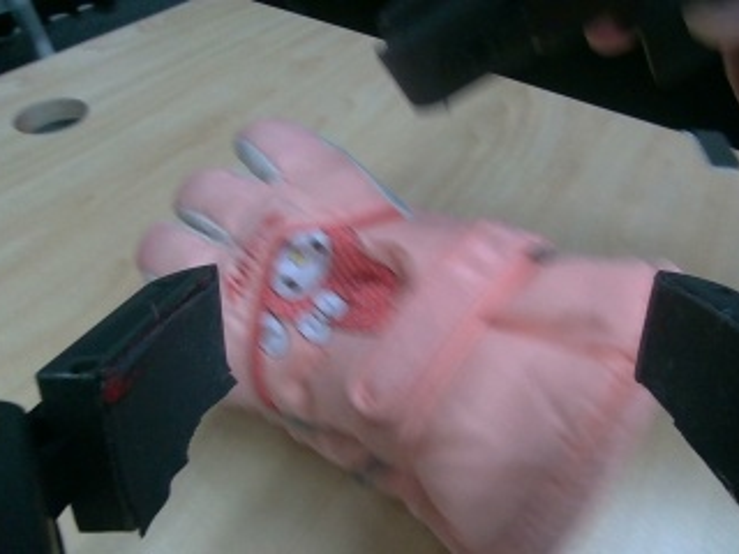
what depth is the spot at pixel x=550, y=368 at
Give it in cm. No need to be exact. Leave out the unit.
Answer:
13
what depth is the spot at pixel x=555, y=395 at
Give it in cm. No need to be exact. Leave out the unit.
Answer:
13
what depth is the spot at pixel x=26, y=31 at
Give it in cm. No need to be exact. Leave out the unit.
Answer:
141
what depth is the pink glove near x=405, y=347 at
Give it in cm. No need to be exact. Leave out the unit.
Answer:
14
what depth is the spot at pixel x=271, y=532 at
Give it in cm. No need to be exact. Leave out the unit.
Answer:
18
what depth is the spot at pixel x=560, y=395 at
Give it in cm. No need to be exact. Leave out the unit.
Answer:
13
